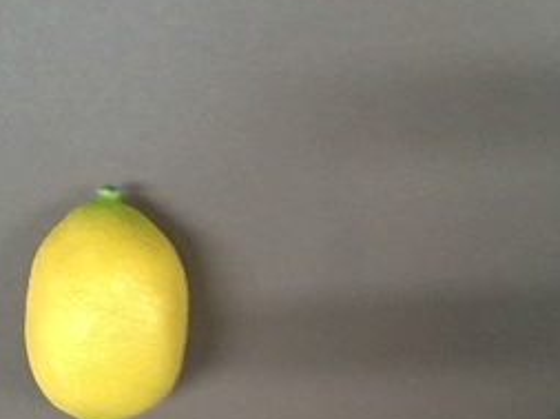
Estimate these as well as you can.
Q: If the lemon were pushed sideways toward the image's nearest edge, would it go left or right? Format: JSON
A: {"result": "left"}
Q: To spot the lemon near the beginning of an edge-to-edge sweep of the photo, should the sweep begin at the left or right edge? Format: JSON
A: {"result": "left"}
